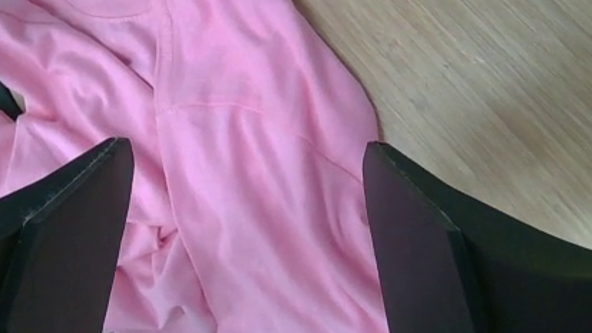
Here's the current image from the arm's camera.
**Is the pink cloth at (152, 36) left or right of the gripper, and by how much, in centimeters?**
6.7 cm left

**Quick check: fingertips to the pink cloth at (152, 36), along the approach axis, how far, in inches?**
7.4 in

